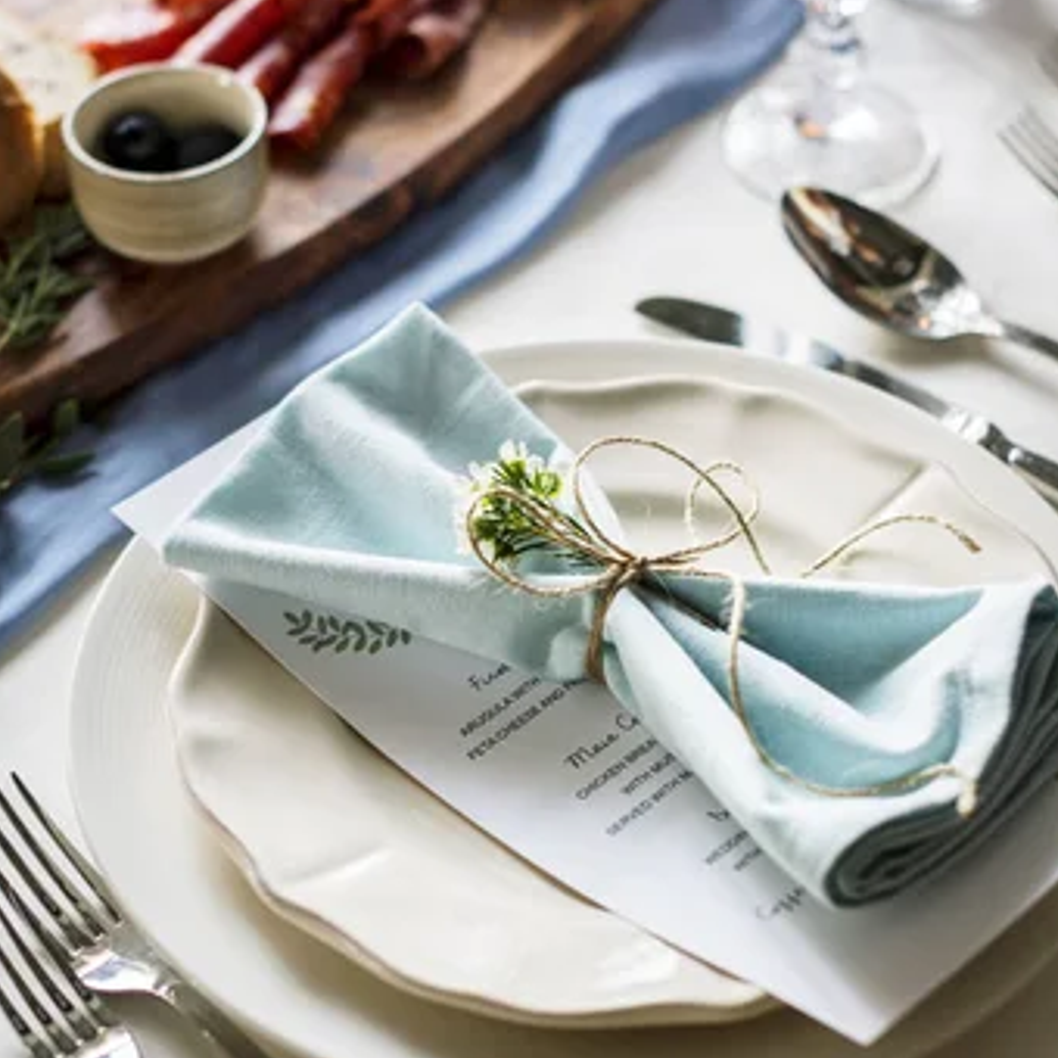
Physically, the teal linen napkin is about 9 in in length.
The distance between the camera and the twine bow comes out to 32 in.
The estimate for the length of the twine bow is 6 in.
